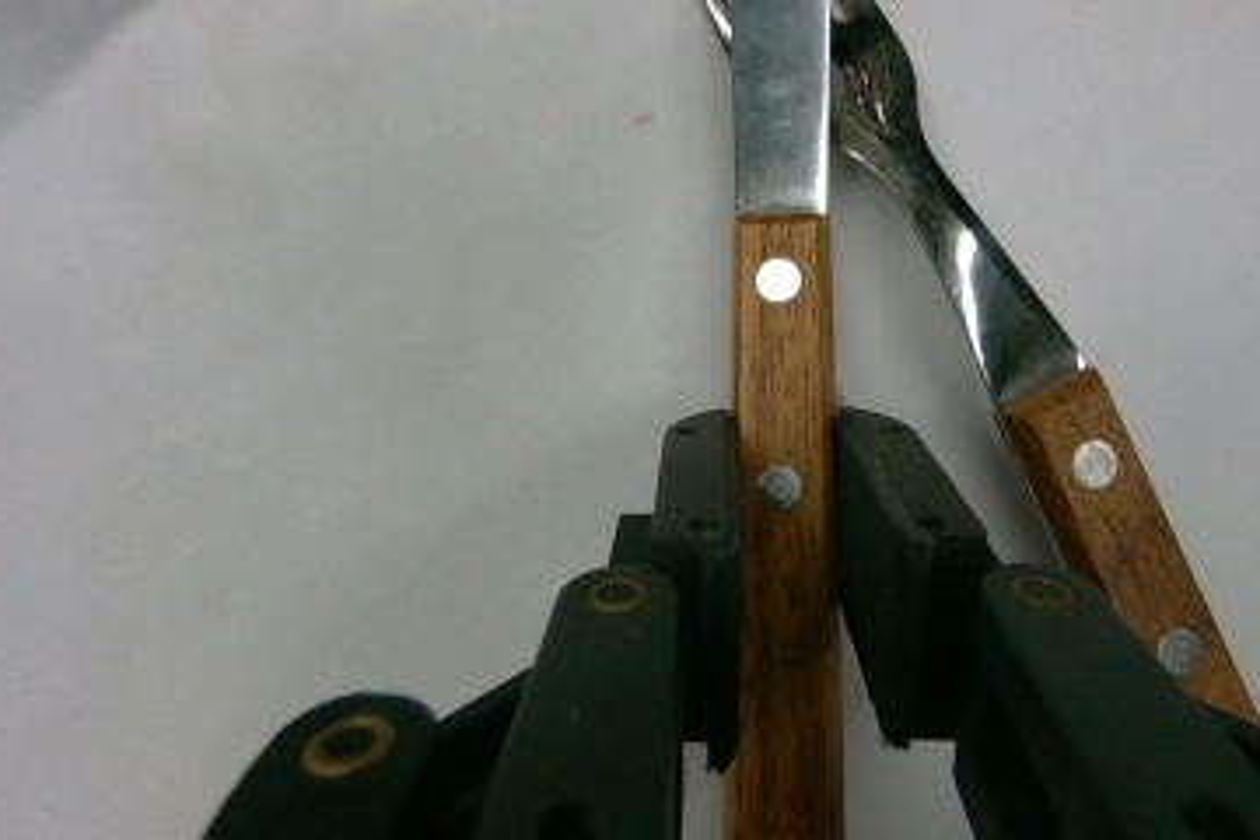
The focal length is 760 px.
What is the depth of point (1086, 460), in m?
0.10
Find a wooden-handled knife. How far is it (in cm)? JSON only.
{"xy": [785, 351], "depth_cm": 8.8}
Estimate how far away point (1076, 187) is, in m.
0.12
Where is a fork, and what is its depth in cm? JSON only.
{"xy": [1104, 509], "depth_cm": 9.6}
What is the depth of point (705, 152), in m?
0.12
